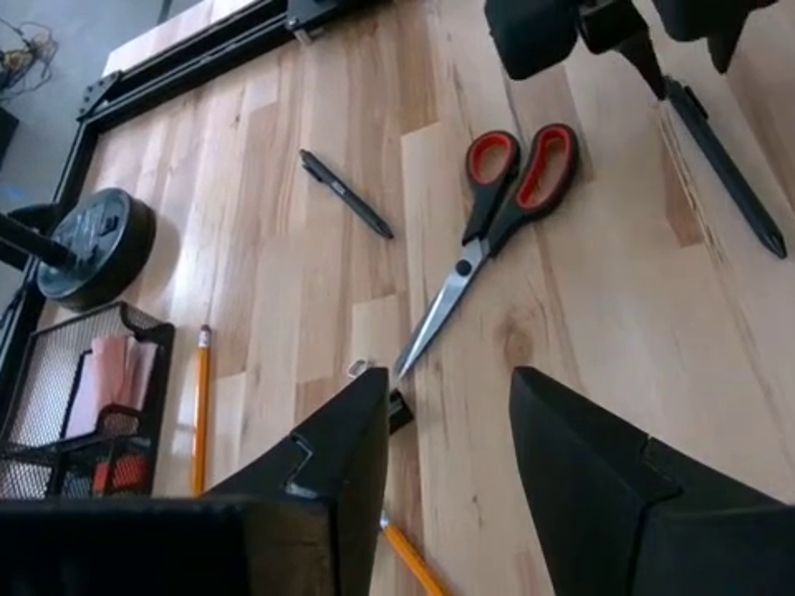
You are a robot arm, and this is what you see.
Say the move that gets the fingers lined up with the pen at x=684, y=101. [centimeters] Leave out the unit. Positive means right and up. 16.0, 6.0
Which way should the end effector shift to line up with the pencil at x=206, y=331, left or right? left
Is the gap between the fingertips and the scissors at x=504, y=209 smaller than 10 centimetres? no
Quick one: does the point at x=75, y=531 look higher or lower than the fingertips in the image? lower
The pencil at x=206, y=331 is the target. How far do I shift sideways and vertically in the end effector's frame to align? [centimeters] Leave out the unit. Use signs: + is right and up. -17.3, -11.1
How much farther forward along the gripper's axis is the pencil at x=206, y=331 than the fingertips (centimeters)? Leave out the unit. 29.2
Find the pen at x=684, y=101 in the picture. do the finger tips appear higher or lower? lower
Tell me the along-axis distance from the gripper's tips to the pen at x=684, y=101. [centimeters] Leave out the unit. 26.0
